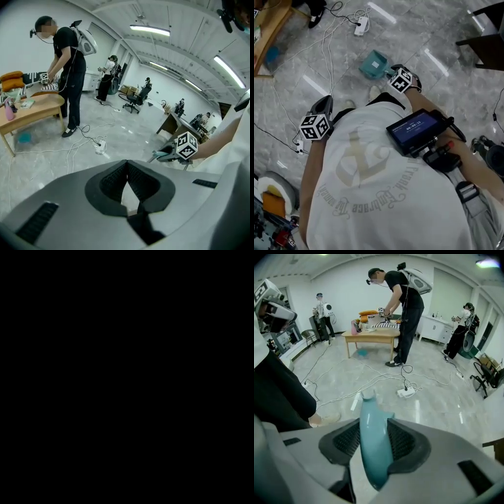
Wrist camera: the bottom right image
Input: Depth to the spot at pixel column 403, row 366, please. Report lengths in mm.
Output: I'd say 1203 millimeters.
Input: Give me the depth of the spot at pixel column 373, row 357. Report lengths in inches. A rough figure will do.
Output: Roughly 54 inches from the viewpoint.
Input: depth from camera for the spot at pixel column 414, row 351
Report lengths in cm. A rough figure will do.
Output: Maybe 157 centimeters.
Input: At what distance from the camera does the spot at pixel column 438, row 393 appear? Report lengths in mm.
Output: The camera is 876 millimeters from the spot at pixel column 438, row 393.
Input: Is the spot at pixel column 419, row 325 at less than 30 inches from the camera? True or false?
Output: false
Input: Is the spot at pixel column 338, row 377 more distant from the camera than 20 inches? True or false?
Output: true
